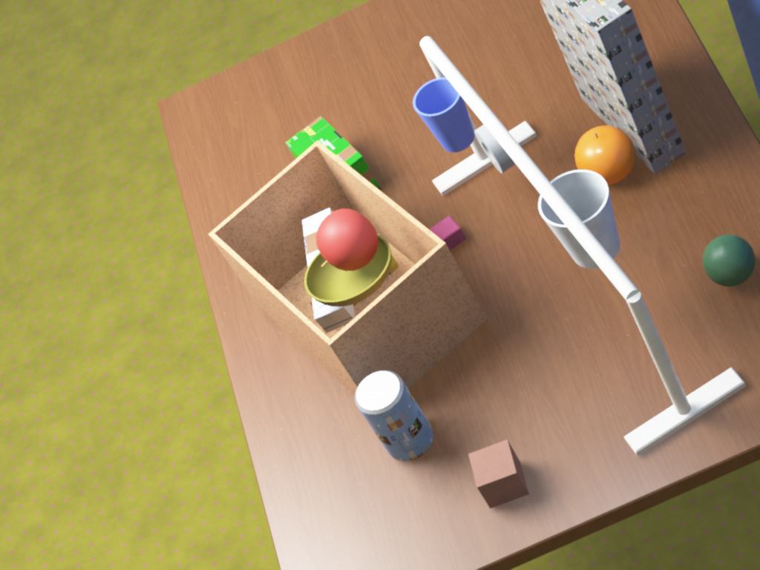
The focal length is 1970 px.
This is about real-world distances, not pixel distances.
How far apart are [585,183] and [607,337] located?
0.753 feet

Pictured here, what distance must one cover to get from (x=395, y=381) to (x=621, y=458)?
11.77 inches

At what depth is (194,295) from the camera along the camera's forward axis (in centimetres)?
375.5

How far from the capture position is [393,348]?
2.57m

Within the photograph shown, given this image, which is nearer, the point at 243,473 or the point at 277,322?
the point at 277,322

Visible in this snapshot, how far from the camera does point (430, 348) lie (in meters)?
2.61

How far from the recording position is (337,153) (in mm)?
2829

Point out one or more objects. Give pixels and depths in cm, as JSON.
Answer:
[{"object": "can", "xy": [394, 415], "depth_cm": 247.5}, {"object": "box", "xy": [616, 74], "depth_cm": 254.1}]

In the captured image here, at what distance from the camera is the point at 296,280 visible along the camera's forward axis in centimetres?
281.3

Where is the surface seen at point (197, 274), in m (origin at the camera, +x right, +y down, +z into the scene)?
(-0.351, -0.019, 3.786)

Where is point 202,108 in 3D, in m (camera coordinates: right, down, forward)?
(-0.282, -0.279, 3.113)

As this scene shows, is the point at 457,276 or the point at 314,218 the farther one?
the point at 314,218

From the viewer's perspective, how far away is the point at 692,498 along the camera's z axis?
3.10m

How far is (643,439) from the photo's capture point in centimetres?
242.9

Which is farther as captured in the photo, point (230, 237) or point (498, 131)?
point (230, 237)

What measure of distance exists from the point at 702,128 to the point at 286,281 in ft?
2.05

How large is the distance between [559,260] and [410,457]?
0.35 m

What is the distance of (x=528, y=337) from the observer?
2.60 m
